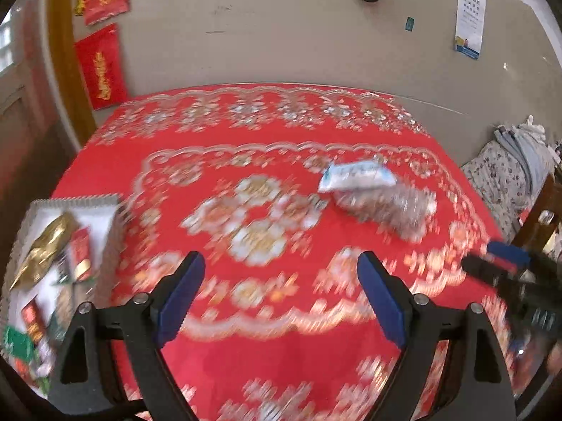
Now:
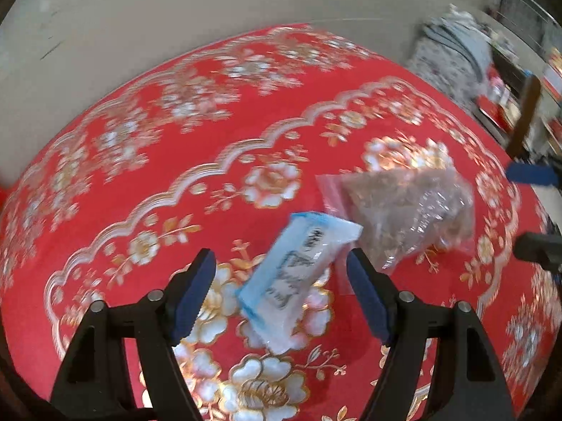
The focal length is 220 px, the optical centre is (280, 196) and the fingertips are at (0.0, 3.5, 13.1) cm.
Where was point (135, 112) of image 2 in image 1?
[259, 103]
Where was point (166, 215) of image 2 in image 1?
[260, 153]
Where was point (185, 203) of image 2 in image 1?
[273, 153]
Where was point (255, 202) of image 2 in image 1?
[307, 167]
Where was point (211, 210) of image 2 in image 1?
[285, 161]
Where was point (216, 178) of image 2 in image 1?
[293, 151]
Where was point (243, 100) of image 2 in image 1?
[324, 125]
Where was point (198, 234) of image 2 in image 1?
[272, 166]
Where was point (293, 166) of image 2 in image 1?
[333, 163]
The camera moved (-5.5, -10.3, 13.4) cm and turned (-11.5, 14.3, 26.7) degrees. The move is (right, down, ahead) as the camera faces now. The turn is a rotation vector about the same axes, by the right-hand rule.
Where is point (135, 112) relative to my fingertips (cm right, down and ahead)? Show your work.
Match in image 1: (259, 103)
Lens distortion: too large to triangulate
Depth: about 23.7 cm
Right of the camera: about -19.7 cm
Down from the camera: about -11.4 cm
Offset = (right, down, depth) - fingertips = (-19.7, -11.4, 23.7) - (0.0, 3.5, 13.1) = (-19.7, -14.9, 10.6) cm
Would closing now pinch that exact spot? no
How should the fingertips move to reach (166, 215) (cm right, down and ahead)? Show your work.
Match in image 1: (260, 153)
Lens distortion: significant, but it mostly cancels in the depth
Without the rotation = (260, 153) rotated by (11.5, -14.3, -26.7) degrees = (170, 131)
Disparity in y = 131 - 215 = -84 px
Pixels from centre = 131 - 196 = -65 px
Depth = (focal length * move down - pixels from centre * move ahead) / disparity = (220 * (-10.3) - (-65) * 13.4) / (-84) = (-2266 - (-871)) / (-84) = -1395 / (-84) = 16.6 cm
Right of the camera: about -9.5 cm
Down from the camera: about 1.6 cm
Offset = (right, down, depth) - fingertips = (-9.5, 1.6, 16.6) - (0.0, 3.5, 13.1) = (-9.5, -1.9, 3.5) cm
Would closing now pinch that exact spot? no
